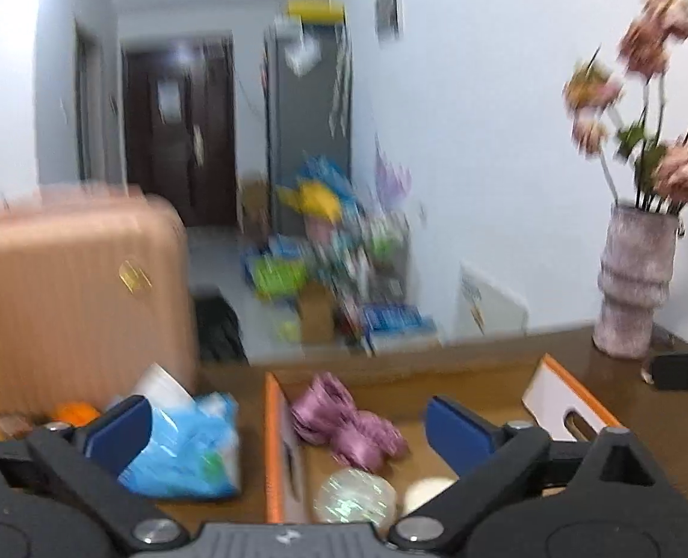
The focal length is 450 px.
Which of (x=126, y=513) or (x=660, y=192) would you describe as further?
(x=660, y=192)

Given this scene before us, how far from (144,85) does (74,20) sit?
154.7 centimetres

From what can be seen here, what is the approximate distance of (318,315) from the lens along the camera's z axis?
223.0 centimetres

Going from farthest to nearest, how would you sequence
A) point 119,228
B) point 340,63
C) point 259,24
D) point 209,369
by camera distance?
1. point 259,24
2. point 340,63
3. point 209,369
4. point 119,228

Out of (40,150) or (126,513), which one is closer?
(126,513)

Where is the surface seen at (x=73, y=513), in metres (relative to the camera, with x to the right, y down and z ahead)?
(-0.041, 0.036, 0.053)

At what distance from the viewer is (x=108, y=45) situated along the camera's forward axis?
11.371ft

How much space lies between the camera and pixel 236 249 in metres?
4.100

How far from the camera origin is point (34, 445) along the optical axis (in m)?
0.073

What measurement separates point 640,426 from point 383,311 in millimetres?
1677

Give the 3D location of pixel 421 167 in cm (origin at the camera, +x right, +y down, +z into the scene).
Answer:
(35.4, -50.2, 197.7)

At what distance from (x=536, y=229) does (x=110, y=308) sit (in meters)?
1.152

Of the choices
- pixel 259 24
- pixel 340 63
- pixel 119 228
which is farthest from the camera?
pixel 259 24

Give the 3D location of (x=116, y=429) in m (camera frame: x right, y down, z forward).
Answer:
(-0.062, 0.042, 0.109)

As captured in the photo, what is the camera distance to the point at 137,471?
1.127 feet

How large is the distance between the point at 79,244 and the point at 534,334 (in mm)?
698

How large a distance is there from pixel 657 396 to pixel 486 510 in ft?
2.131

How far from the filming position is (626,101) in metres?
0.798

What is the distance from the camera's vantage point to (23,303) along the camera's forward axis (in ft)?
1.259

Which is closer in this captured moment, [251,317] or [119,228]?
[119,228]

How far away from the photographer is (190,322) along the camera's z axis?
19.27 inches

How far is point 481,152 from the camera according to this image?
1.474 meters

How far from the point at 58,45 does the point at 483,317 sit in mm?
3015
